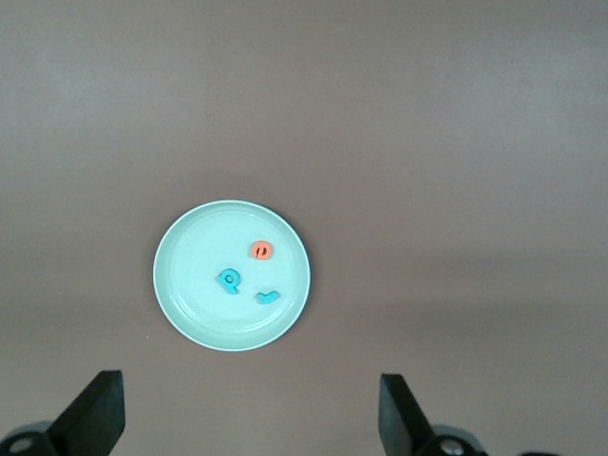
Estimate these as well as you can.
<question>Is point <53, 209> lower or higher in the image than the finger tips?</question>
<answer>higher</answer>
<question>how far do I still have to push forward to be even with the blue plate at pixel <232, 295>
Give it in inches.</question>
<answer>approximately 16.0in</answer>
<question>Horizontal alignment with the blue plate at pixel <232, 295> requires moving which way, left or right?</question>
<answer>left</answer>
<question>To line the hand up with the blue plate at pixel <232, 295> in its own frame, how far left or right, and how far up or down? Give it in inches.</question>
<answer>left: 2.1in and down: 3.2in</answer>
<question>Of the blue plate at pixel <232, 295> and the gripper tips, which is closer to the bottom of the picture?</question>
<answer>the gripper tips</answer>
